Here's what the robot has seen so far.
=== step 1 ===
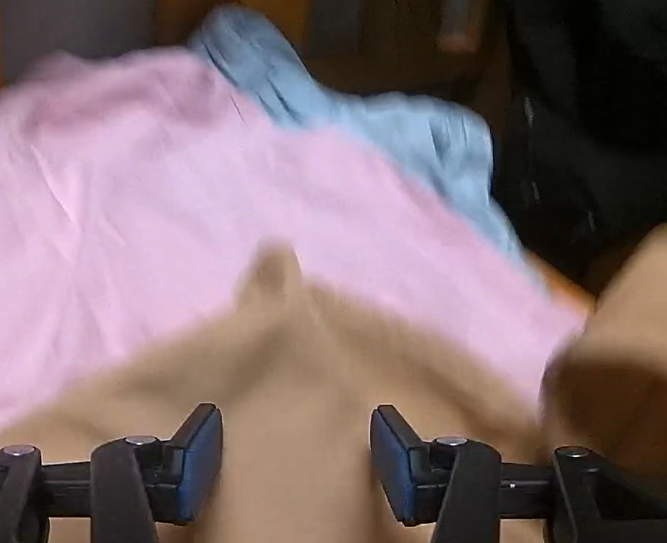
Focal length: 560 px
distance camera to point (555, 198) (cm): 54.1
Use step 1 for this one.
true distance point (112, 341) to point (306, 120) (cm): 24.3
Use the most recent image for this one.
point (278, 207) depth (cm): 28.1
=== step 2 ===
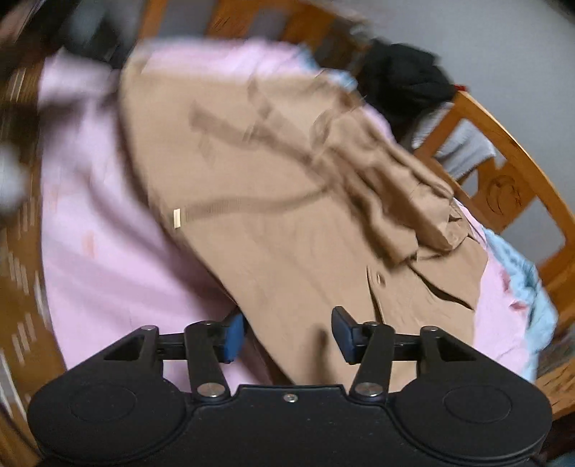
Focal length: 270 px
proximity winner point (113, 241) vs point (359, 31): point (113, 241)
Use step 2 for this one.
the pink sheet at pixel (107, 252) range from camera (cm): 15.7
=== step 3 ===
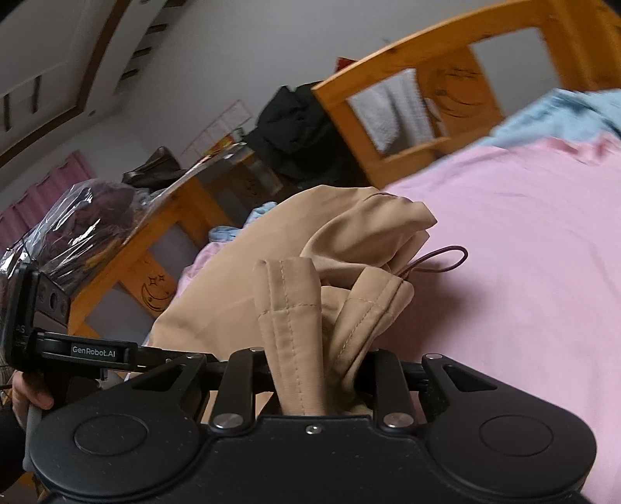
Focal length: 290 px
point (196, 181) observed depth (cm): 80.6
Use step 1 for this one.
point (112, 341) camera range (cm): 20.8
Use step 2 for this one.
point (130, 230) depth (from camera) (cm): 17.2
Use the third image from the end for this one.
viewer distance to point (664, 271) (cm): 15.5
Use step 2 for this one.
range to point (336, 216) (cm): 28.6
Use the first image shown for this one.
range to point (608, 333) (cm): 14.5
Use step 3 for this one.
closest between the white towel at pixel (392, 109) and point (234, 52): white towel at pixel (392, 109)
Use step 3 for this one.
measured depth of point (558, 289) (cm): 18.3
